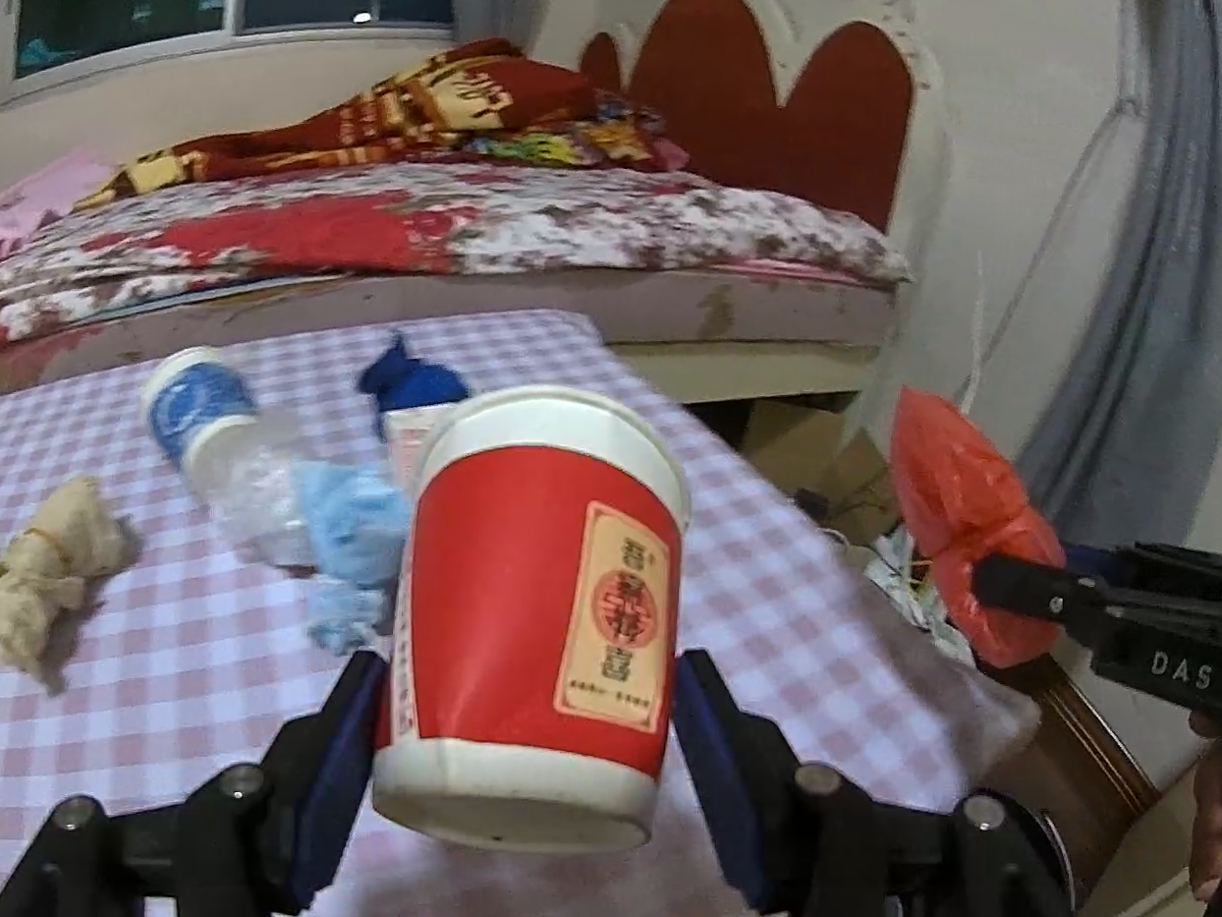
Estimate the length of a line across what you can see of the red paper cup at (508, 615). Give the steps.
Real size: about 5.1 cm
Edges: (398, 600), (674, 638)
Size in the image = sqrt((674 - 398)^2 + (638 - 600)^2) = 279 px
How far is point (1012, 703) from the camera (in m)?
0.216
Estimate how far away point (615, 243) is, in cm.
63.3
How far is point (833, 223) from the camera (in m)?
0.767
